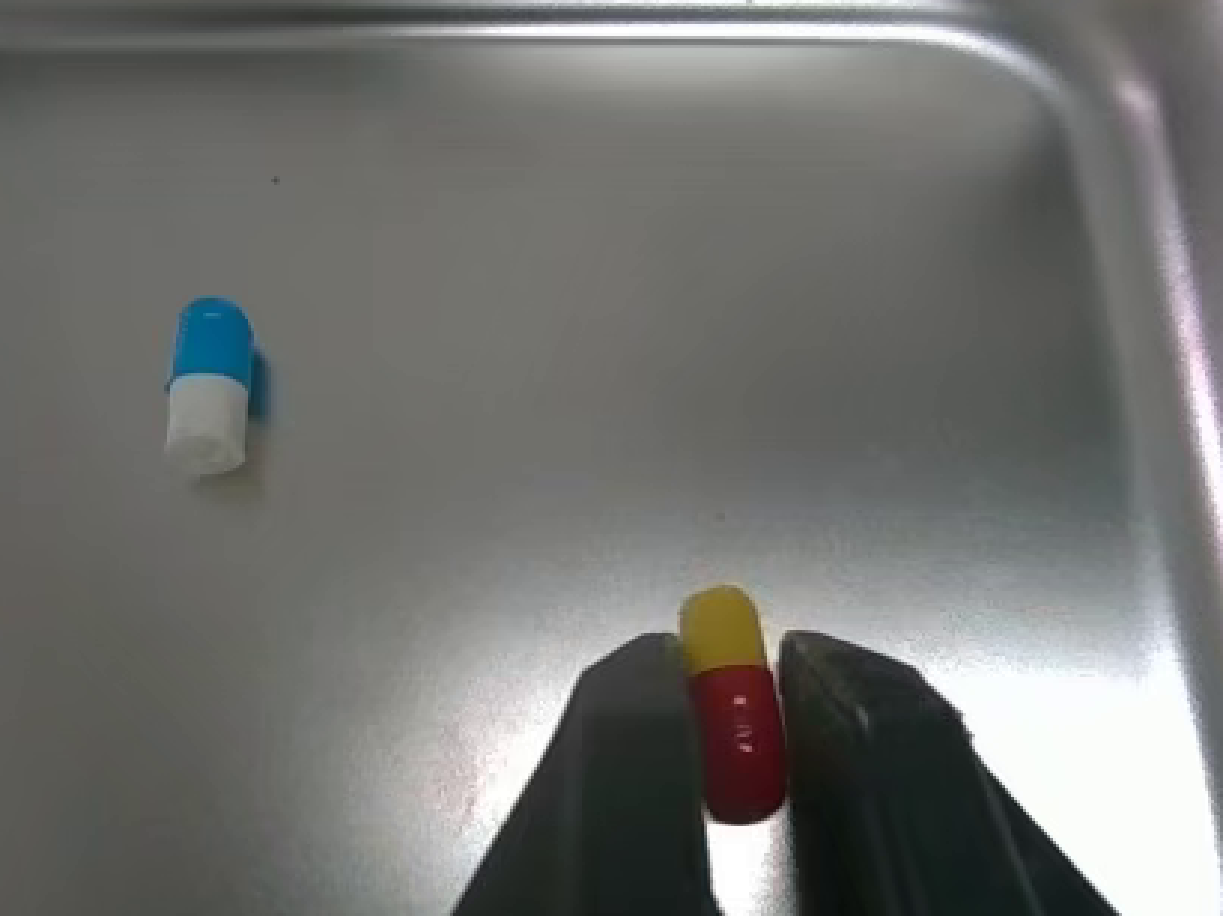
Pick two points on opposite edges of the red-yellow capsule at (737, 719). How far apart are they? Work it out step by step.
True size ~ 2.1 cm
Edge pixels: (717, 586), (753, 822)
Size in pixels = sqrt((753 - 717)**2 + (822 - 586)**2) = 239 px
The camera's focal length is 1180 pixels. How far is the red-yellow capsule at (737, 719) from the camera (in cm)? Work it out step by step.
Depth = focal length * true size / size in pixels = 1180 * 2.1 / 239 = 10.4 cm
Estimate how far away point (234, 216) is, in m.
0.14
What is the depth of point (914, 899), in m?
0.07
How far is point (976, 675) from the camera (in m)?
0.10
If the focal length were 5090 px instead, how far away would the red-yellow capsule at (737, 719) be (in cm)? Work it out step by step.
Depth = focal length * true size / size in pixels = 5090 * 2.1 / 239 = 44.7 cm
